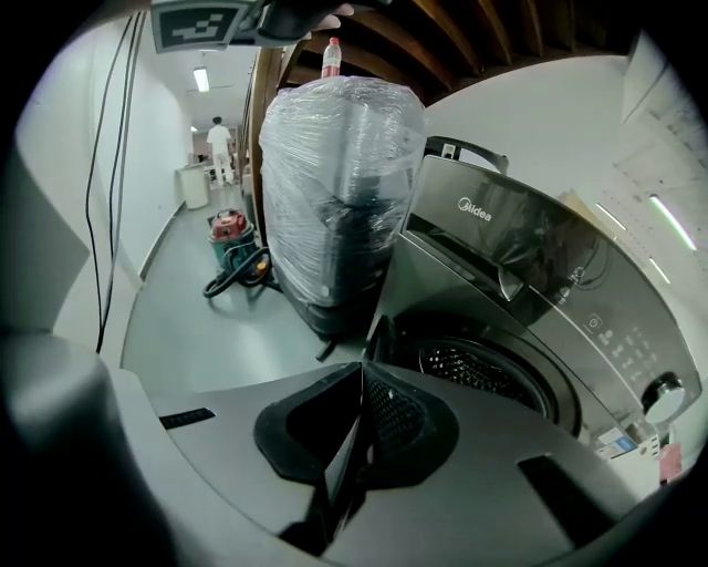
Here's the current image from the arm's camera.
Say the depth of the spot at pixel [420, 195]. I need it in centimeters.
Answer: 22.7 centimeters.
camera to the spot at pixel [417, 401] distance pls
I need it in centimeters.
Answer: 6.2 centimeters.
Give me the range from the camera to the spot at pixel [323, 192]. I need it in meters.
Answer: 0.463 meters.
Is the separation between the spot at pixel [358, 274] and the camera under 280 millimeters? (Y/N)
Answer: N.
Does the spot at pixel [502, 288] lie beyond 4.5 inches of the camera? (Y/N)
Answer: Y.
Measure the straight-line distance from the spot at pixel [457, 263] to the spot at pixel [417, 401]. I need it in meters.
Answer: 0.201 meters.
